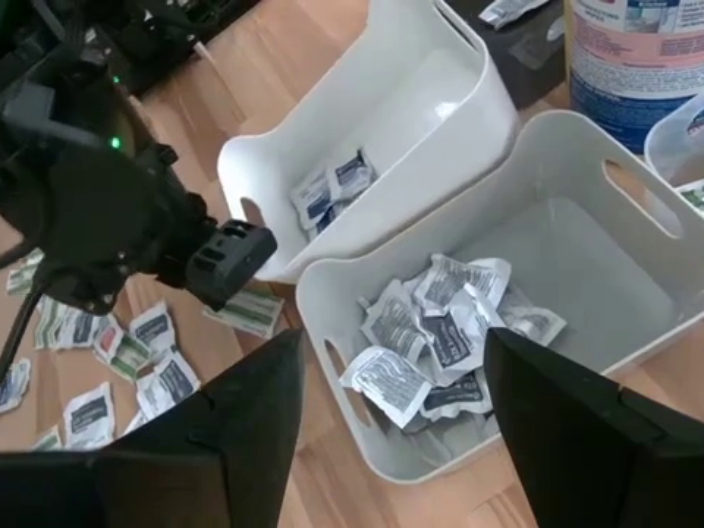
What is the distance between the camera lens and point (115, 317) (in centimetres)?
44.5

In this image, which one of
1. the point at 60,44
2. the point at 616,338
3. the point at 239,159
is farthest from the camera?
the point at 239,159

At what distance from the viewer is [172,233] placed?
273 millimetres

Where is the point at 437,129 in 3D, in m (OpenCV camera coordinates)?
(0.048, -0.075, 0.266)

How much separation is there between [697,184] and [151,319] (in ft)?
1.40

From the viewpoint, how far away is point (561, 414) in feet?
0.24

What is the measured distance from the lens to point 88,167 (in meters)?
0.23

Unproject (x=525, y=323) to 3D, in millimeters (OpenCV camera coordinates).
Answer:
(104, 35, 283)

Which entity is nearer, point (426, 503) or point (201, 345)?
point (426, 503)

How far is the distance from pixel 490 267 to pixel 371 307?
0.09 meters

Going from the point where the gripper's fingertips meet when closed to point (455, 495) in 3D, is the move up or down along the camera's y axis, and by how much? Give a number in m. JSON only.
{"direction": "down", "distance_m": 0.118}

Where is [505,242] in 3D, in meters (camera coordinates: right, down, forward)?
(0.106, -0.015, 0.327)

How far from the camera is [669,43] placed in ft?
0.74

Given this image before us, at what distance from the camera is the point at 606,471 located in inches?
2.50

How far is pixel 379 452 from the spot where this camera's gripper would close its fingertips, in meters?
0.15

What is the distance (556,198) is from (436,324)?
0.400ft

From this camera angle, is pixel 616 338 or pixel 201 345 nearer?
pixel 616 338

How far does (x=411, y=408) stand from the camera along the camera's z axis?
0.27 metres

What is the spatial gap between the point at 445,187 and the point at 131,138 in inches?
7.21

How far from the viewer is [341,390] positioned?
25.5 centimetres

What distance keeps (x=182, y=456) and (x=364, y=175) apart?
356 mm

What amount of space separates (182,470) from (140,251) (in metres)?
0.24

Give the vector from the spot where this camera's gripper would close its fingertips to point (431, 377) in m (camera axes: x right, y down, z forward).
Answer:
(0.038, 0.051, 0.183)

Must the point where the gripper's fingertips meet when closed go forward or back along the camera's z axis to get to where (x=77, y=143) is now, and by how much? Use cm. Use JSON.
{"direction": "forward", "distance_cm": 11.4}

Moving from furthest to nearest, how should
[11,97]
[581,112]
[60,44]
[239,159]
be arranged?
[239,159], [581,112], [60,44], [11,97]

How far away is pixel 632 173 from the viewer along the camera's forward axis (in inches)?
9.53

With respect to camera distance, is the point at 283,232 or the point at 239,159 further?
the point at 283,232
